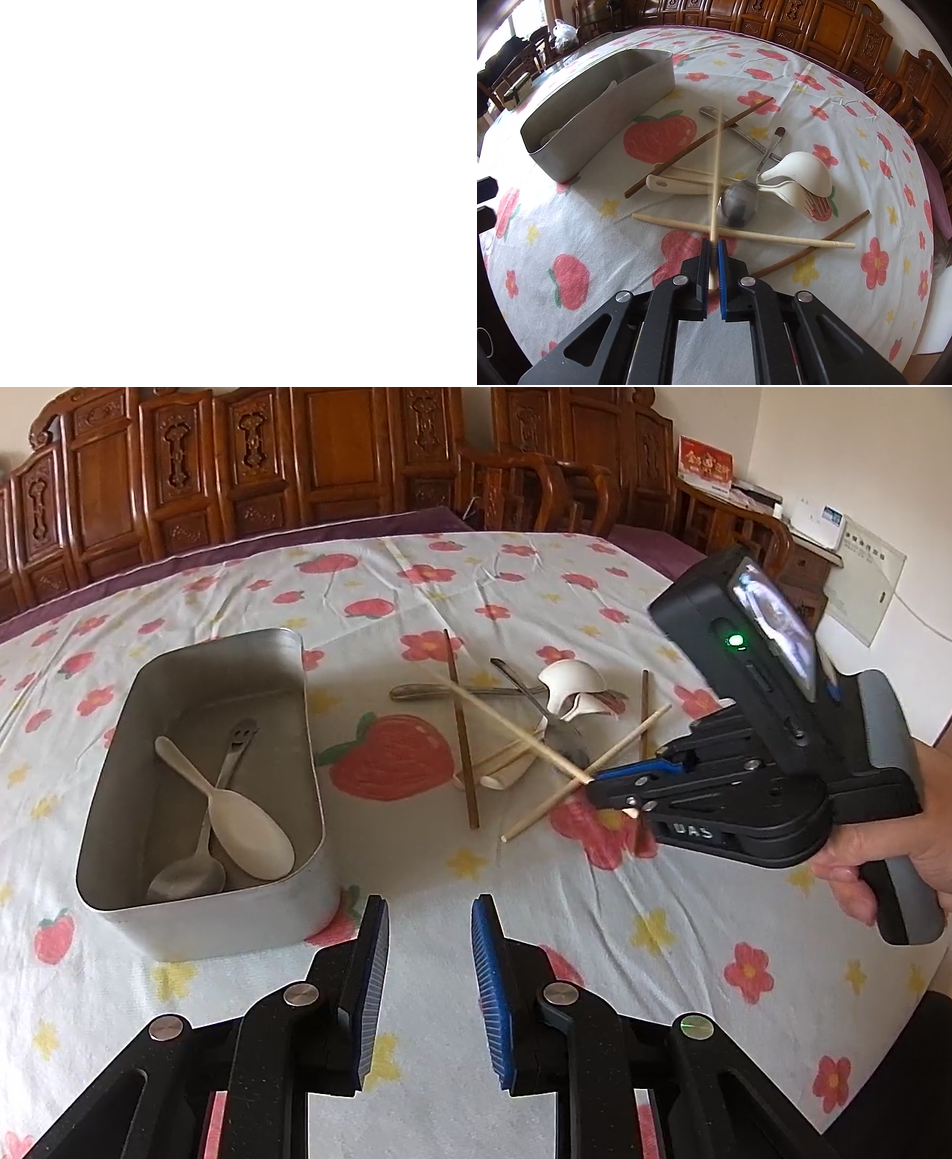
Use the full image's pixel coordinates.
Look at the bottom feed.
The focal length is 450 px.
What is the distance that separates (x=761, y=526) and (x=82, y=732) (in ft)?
5.285

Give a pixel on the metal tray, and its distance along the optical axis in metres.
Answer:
[301, 710], 0.302 metres

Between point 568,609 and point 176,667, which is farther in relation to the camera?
point 568,609

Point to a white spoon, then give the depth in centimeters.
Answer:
(242, 813), 21.3 centimeters

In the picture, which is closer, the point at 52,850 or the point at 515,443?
the point at 52,850

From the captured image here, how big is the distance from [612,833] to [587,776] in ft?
0.132

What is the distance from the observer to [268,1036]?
0.059 metres

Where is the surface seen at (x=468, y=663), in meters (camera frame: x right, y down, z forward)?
(-0.006, -0.090, 0.363)

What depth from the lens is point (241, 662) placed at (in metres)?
0.288

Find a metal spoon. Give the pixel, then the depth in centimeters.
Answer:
(197, 863), 20.1 centimeters

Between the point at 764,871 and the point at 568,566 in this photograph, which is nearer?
the point at 764,871

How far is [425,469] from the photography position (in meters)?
1.073

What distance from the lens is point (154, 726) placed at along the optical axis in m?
0.256

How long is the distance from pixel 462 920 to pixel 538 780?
10.6 centimetres

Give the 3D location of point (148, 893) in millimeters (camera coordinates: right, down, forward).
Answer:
(-165, 60, 178)

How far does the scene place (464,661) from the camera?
36.4 cm

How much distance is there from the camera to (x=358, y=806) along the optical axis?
0.815ft

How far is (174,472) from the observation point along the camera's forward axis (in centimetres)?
81.5

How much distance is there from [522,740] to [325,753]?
5.03 inches

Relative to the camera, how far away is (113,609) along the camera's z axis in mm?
442
